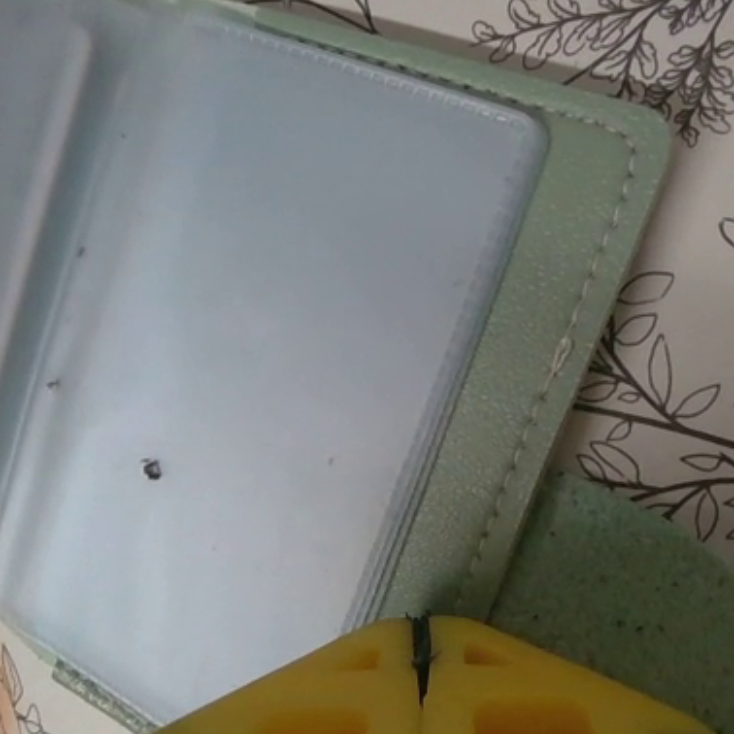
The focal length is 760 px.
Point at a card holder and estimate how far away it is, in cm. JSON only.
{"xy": [197, 309], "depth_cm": 10.4}
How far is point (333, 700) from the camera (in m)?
0.07
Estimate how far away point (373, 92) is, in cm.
9.5
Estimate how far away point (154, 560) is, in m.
0.11
